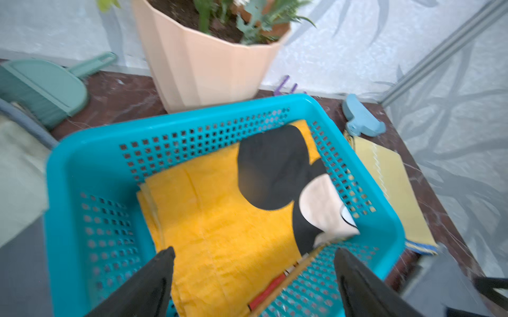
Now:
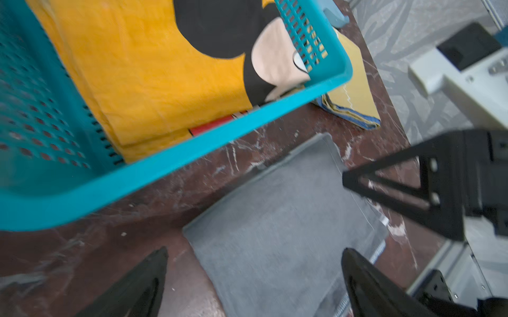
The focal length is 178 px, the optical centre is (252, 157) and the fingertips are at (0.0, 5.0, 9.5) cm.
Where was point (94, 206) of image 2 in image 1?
out of view
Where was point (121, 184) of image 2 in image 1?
out of view
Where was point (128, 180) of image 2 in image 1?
out of view
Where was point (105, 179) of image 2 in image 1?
out of view
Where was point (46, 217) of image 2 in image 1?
out of view
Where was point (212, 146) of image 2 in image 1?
out of view
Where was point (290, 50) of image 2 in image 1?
[337, 205]
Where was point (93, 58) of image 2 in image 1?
[177, 241]
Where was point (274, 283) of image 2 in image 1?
out of view
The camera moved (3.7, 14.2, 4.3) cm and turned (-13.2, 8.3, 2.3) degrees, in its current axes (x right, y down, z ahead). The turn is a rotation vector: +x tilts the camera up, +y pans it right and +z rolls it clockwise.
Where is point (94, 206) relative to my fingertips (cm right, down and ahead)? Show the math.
Match in image 1: out of view, so can't triangulate
Depth ≈ 8.8 cm
Right of the camera = (x - centre x) * depth / focal length = (94 - 252) * 8.8 / 178 = -7.8 cm
Down from the camera = (y - centre y) * depth / focal length = (206 - 157) * 8.8 / 178 = 2.4 cm
Offset = (right, down, depth) - fingertips = (-7.8, 2.4, 8.8) - (0.0, 5.0, 9.5) = (-7.8, -2.6, -0.7) cm
Would the fingertips close on that exact spot? no
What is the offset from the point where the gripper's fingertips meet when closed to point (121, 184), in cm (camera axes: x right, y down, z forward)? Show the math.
Match in image 1: out of view, so can't triangulate
Depth ≈ 9.5 cm
Right of the camera = (x - centre x) * depth / focal length = (121 - 252) * 9.5 / 178 = -7.0 cm
Down from the camera = (y - centre y) * depth / focal length = (184 - 157) * 9.5 / 178 = 1.4 cm
Offset = (right, down, depth) - fingertips = (-7.0, 1.4, 9.5) - (0.0, 5.0, 9.5) = (-7.0, -3.6, 0.0) cm
Would the fingertips close on that exact spot? no
